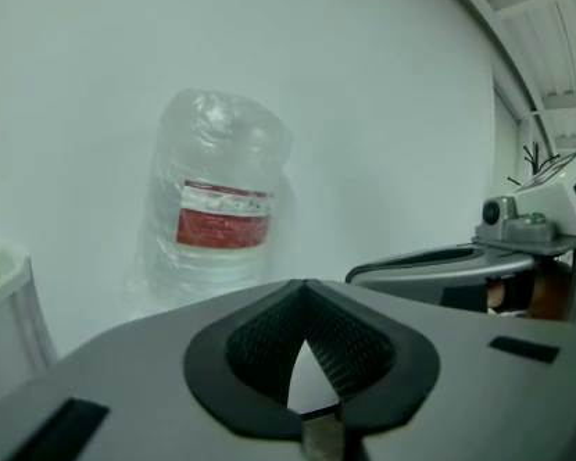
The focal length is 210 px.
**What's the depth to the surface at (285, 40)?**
48.1 centimeters

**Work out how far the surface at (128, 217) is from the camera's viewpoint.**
48.2 centimeters

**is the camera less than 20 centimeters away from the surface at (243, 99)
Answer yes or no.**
No

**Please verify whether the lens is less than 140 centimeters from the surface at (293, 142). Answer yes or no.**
Yes

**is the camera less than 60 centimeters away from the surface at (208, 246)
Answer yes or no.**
Yes

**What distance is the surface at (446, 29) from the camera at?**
67.1 centimeters

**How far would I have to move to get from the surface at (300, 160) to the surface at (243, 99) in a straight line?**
32.3 centimeters

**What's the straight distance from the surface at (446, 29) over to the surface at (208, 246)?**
161.3 centimeters

